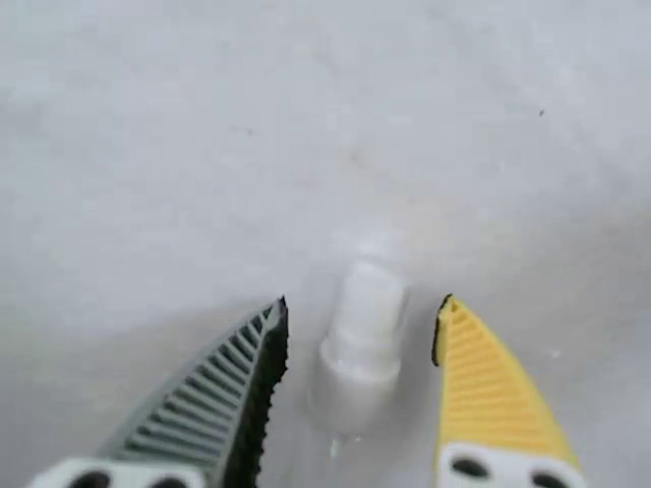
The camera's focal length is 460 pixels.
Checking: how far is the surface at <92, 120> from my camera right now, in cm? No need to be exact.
12
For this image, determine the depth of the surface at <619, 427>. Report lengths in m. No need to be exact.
0.16
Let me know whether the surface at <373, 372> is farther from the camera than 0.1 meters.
yes
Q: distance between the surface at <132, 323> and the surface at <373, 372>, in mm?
71
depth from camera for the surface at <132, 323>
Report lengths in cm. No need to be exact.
13
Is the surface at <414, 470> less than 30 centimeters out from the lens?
yes
